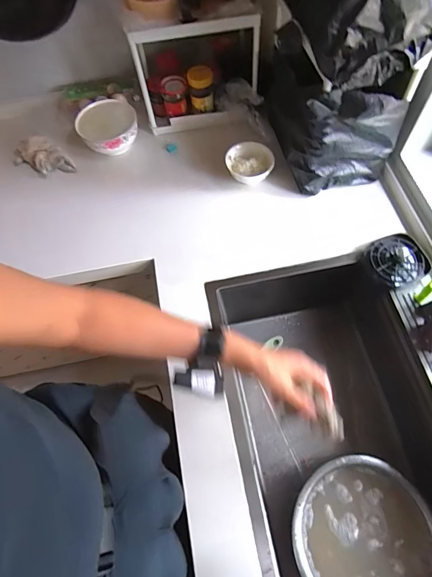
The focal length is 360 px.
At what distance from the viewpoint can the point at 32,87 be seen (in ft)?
3.266

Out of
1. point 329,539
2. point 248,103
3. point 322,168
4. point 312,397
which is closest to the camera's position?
point 312,397

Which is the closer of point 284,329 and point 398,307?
point 398,307

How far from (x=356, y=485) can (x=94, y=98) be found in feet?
3.662

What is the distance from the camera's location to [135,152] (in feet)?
3.183

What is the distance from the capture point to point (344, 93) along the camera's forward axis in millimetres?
621

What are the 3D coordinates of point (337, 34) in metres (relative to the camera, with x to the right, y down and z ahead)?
(0.184, -0.384, 0.528)

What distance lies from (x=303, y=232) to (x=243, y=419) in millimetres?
504

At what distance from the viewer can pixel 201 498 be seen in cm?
61.4

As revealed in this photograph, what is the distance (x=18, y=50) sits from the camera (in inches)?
34.88

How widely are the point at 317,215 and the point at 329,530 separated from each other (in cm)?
70.1

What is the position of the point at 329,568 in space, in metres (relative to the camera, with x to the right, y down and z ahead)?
(0.207, 0.509, 0.671)

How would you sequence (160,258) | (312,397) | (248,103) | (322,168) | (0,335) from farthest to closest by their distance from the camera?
(160,258)
(248,103)
(322,168)
(312,397)
(0,335)

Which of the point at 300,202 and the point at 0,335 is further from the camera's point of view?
the point at 300,202

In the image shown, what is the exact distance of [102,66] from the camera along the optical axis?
37.17 inches

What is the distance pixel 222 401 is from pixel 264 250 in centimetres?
47.1

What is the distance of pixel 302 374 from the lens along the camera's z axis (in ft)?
1.774

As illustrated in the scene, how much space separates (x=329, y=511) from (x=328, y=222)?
66.5cm

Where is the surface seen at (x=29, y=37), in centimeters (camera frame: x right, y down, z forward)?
(-46.1, -61.9, 87.2)

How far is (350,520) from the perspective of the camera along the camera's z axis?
71.1 cm

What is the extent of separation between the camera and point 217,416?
659 millimetres

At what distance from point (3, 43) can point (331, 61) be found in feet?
2.618
